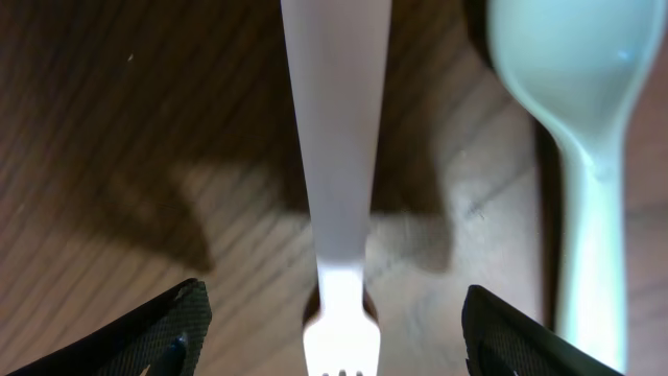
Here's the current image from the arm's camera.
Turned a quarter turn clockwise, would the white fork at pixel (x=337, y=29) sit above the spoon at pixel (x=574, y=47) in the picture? yes
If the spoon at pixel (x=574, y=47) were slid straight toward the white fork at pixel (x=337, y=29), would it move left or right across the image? left
